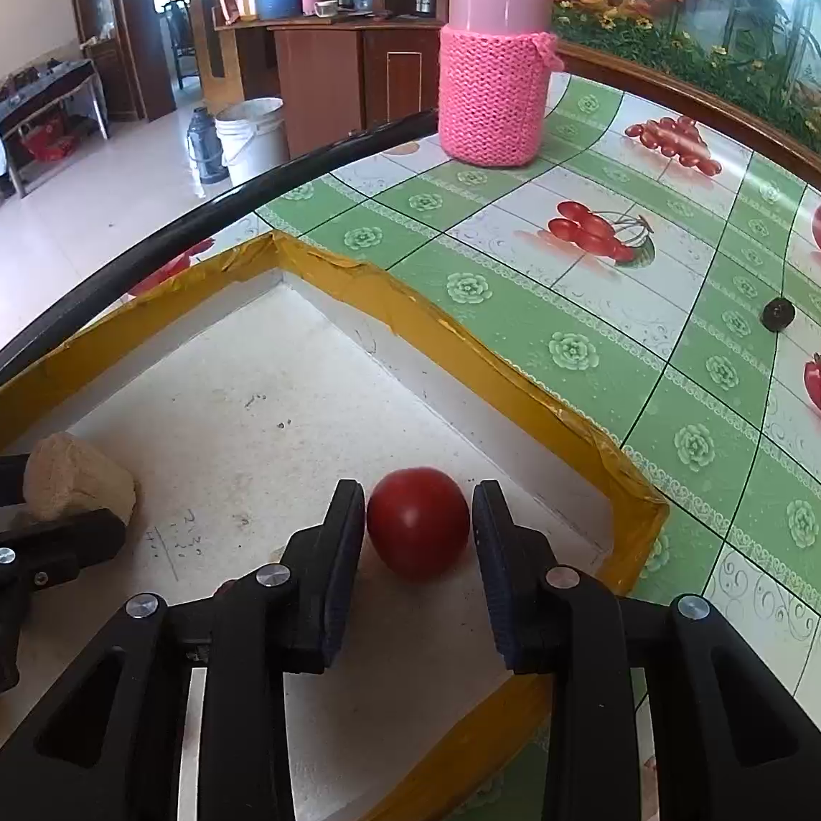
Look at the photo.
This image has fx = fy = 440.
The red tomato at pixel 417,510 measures 1.1 inches across.
